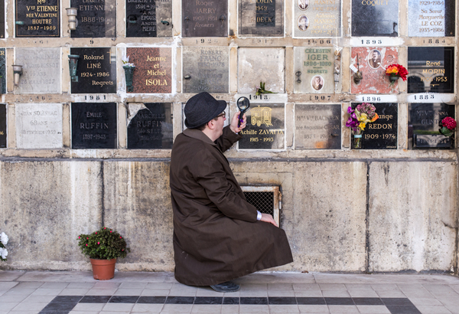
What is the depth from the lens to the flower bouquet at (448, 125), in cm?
446.5
